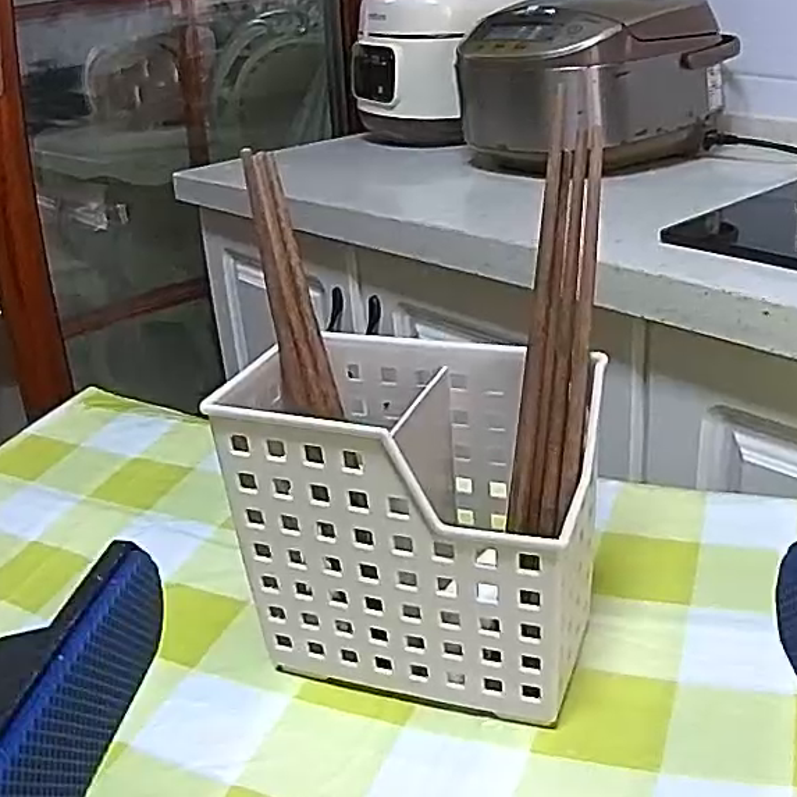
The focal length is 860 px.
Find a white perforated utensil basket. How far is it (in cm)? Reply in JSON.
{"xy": [391, 576], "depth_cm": 33.6}
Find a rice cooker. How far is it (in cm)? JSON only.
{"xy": [406, 31], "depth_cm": 115.5}
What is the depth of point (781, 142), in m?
1.12
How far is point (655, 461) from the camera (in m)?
0.72
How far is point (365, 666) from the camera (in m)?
0.37
